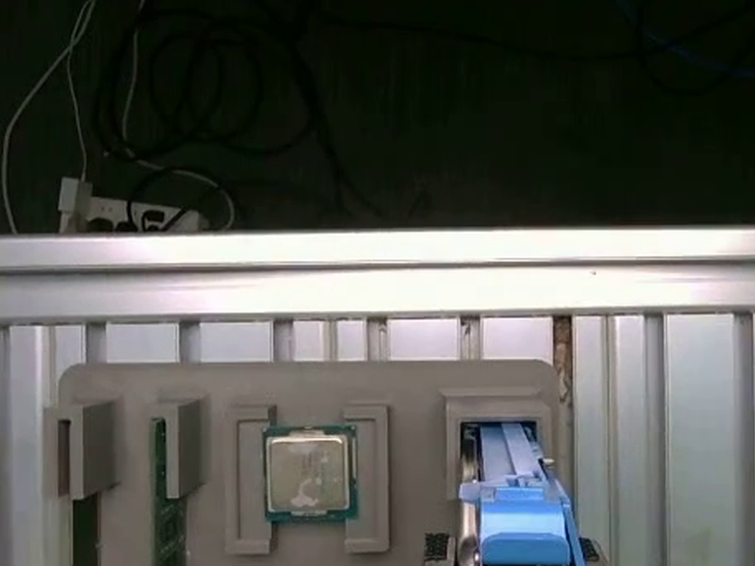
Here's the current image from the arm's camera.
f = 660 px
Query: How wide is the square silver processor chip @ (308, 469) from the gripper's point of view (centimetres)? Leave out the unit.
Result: 3.4
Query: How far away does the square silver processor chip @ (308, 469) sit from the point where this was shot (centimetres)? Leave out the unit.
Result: 25.9
